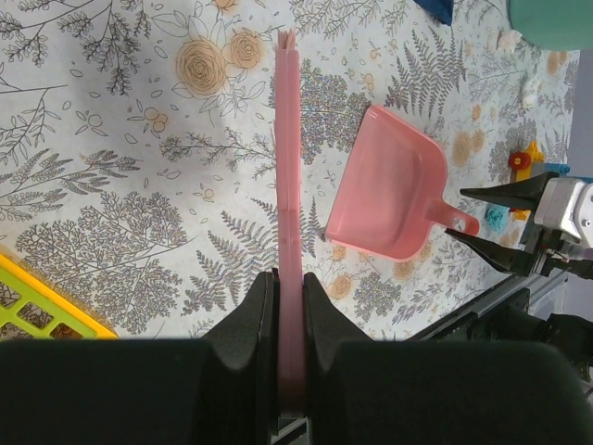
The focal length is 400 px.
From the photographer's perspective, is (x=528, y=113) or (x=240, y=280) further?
(x=528, y=113)

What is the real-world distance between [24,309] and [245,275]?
16.7cm

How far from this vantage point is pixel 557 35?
529mm

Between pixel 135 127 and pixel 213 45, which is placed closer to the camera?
pixel 135 127

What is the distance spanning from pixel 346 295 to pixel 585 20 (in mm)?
441

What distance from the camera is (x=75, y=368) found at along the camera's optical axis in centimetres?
3.3

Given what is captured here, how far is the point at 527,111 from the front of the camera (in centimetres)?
61.9

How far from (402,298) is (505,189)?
0.582 ft

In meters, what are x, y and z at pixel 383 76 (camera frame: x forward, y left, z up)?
(0.411, -0.089, 0.150)

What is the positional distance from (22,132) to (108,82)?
6.0cm

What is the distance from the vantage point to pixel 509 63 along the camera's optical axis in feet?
1.83

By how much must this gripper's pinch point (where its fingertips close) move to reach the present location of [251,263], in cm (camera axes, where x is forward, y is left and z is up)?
(20.2, 3.7, -1.6)

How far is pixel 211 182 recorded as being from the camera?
0.31 meters

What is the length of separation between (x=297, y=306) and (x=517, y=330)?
65.5 centimetres

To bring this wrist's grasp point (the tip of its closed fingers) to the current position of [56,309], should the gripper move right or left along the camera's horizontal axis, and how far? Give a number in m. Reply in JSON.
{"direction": "left", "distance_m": 0.139}

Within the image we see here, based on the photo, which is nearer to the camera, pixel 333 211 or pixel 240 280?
pixel 240 280

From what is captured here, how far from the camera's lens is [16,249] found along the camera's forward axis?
0.795 feet

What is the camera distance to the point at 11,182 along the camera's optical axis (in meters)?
0.23

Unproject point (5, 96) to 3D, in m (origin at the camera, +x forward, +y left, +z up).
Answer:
(0.226, 0.167, 0.072)

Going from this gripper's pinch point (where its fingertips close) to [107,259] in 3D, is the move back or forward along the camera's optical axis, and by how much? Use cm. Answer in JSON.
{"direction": "forward", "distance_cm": 12.7}

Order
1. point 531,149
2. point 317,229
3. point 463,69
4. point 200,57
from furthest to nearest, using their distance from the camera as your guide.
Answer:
point 531,149 → point 463,69 → point 317,229 → point 200,57

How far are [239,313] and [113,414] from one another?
68mm

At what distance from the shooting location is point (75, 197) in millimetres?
257

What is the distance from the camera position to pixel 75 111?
249 millimetres

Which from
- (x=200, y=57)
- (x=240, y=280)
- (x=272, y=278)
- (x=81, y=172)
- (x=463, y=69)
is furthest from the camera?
(x=463, y=69)

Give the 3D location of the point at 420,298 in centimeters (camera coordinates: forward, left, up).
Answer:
(52.8, -16.4, -10.1)

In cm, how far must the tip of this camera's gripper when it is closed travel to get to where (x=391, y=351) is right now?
11.6
